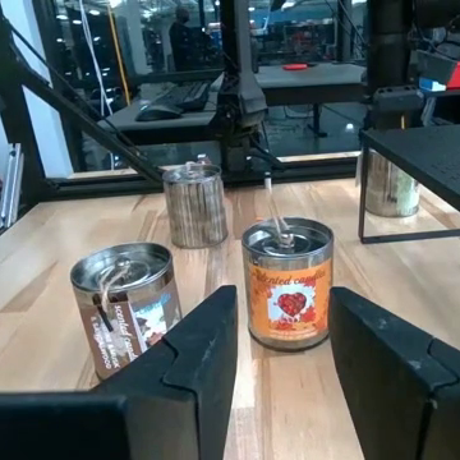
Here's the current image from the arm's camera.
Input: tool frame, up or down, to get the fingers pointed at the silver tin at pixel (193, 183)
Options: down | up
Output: down
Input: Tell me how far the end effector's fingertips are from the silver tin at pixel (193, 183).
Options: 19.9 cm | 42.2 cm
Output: 42.2 cm
